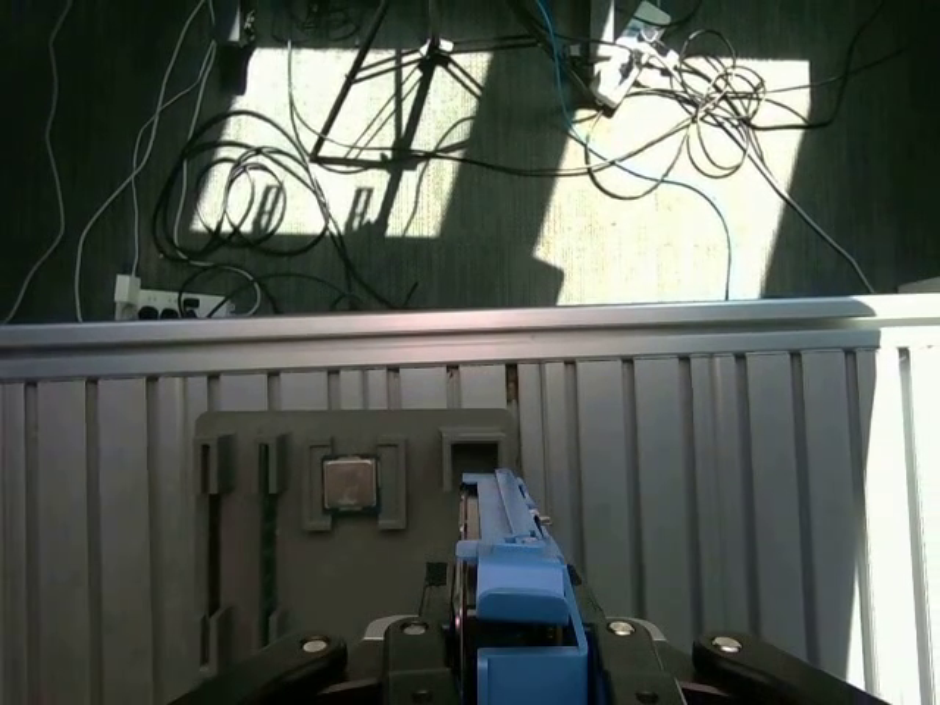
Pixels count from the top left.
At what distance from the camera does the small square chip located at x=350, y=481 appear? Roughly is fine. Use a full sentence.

Measured from the camera, the small square chip located at x=350, y=481 is 37 cm away.

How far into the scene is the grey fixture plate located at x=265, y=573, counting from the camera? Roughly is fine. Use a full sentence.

The estimated depth of the grey fixture plate located at x=265, y=573 from the camera is 36 cm.

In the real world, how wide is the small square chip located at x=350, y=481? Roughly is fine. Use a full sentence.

In reality, the small square chip located at x=350, y=481 is 3 cm wide.

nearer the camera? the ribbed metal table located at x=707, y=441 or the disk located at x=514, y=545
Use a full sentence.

In this photo, of the ribbed metal table located at x=707, y=441 and the disk located at x=514, y=545, the one closer to the camera is the disk.

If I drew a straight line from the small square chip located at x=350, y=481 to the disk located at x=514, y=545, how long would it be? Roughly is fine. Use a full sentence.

Taking depth into account, the small square chip located at x=350, y=481 and the disk located at x=514, y=545 are 25 cm apart.

